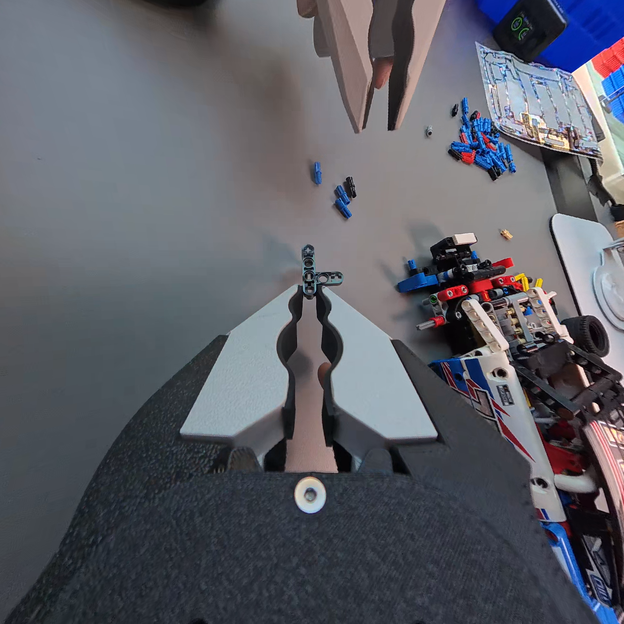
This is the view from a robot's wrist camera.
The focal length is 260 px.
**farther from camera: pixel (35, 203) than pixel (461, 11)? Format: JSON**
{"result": false}

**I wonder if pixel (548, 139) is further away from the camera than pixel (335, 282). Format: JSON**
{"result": true}

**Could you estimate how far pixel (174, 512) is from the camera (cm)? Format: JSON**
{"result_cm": 4.7}

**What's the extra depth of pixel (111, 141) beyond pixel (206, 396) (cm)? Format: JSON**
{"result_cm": 7.0}

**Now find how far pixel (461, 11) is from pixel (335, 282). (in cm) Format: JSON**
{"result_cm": 51.1}

